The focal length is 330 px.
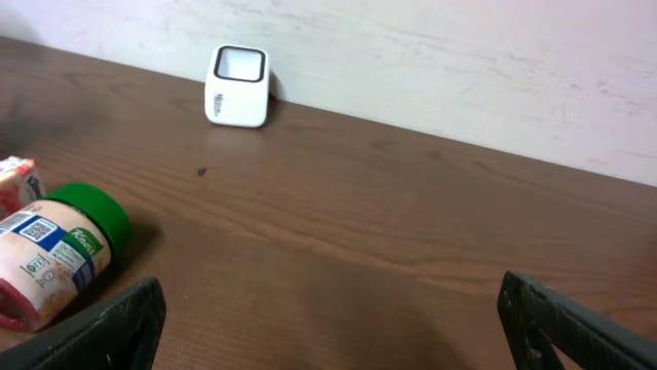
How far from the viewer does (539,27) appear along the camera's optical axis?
0.465m

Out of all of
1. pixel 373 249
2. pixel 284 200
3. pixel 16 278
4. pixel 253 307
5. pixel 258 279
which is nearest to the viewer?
pixel 16 278

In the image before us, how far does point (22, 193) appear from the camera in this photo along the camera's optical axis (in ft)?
0.881

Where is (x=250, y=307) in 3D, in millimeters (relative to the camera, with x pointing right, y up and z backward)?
(-57, -96, -256)

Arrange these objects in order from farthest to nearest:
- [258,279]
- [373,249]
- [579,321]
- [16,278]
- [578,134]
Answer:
1. [578,134]
2. [373,249]
3. [258,279]
4. [16,278]
5. [579,321]

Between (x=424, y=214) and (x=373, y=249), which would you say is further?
(x=424, y=214)

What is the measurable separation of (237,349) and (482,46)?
0.508m

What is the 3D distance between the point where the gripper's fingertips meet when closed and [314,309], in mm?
181

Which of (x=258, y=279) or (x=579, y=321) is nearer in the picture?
(x=579, y=321)

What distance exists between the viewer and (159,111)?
0.494 meters

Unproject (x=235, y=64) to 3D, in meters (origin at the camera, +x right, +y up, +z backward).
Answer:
(-0.135, 0.180, -0.500)

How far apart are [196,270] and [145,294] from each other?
204 mm

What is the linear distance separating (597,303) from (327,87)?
459 mm

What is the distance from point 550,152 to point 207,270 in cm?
56.5

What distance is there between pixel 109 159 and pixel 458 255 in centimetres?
40.1

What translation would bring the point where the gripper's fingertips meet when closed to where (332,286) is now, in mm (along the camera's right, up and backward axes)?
(6, -53, -191)

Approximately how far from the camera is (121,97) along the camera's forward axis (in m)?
0.515

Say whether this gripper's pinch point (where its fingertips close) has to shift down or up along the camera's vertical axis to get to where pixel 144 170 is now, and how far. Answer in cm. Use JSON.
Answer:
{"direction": "up", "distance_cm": 5.0}

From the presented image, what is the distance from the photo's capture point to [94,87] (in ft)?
1.728

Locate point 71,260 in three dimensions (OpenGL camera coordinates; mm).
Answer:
(-161, -49, -209)

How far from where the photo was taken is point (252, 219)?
13.31 inches

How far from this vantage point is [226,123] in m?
0.485

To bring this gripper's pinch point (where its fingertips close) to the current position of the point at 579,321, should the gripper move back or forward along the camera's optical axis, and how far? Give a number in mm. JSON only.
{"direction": "back", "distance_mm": 29}

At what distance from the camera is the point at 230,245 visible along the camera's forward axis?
30.5 cm

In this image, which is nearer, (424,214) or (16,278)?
(16,278)

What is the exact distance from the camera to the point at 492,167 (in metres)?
0.517

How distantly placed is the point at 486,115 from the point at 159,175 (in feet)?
1.615
